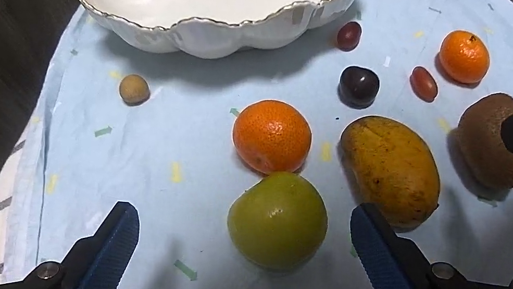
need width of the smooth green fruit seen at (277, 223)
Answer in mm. Just about 45mm.
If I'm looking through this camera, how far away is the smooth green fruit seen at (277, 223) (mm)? The camera is 131mm from the smooth green fruit seen at (277, 223).
